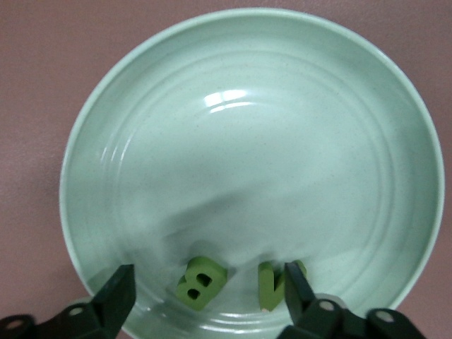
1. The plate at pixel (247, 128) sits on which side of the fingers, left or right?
right
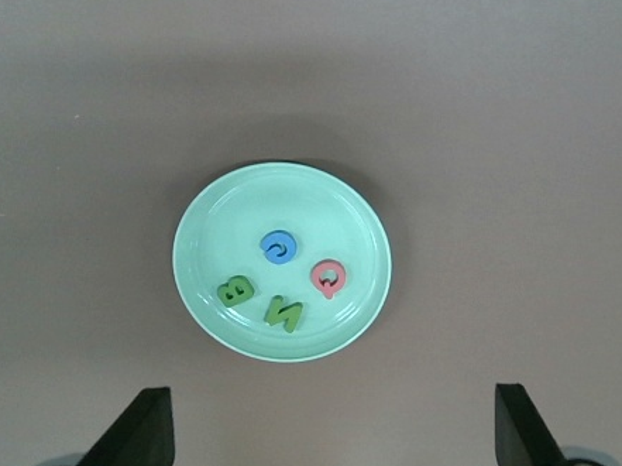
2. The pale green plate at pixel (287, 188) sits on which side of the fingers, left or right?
left
